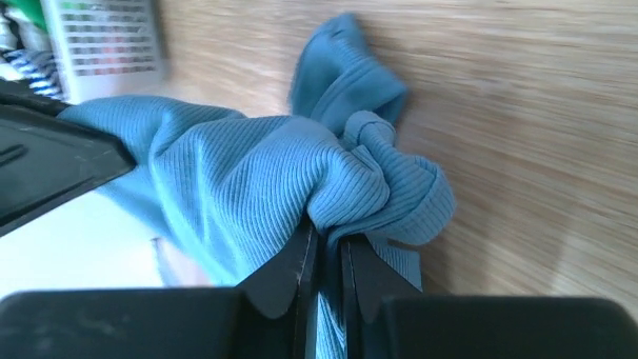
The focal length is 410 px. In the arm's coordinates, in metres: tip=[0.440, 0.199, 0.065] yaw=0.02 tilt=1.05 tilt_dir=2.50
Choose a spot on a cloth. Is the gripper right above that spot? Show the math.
Cloth: at (242, 188)
Where the gripper would land: (330, 226)
Gap right in the picture ≈ -0.003 m
Gap up in the picture ≈ 0.019 m
Picture right, in the arm's axes = (cos(yaw), sin(yaw)) = (cos(0.02), sin(0.02)) = (1.000, 0.020)
Picture up, in the arm's axes = (-sin(yaw), cos(yaw)) = (-0.020, 1.000)
Move = gap right × picture right + gap up × picture up = -0.003 × (1.000, 0.020) + 0.019 × (-0.020, 1.000) = (-0.003, 0.019) m
Goal = tip + move = (0.440, 0.199) + (-0.003, 0.019) = (0.437, 0.218) m
Distance to move = √((-0.003)² + 0.019²) = 0.019 m
Lined up (within 0.02 m)? 0.019 < 0.02, so yes
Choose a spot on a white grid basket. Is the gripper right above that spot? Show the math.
White grid basket: at (100, 13)
Where the gripper would land: (330, 226)
Gap right in the picture ≈ -0.386 m
Gap up in the picture ≈ 0.093 m
Picture right, in the arm's axes = (cos(yaw), sin(yaw)) = (cos(0.02), sin(0.02)) = (1.000, 0.020)
Picture up, in the arm's axes = (-sin(yaw), cos(yaw)) = (-0.020, 1.000)
Move = gap right × picture right + gap up × picture up = -0.386 × (1.000, 0.020) + 0.093 × (-0.020, 1.000) = (-0.388, 0.085) m
Goal = tip + move = (0.440, 0.199) + (-0.388, 0.085) = (0.052, 0.284) m
Distance to move = √((-0.388)² + 0.085²) = 0.397 m
Lined up (within 0.02 m)? 0.397 ≥ 0.02, so no
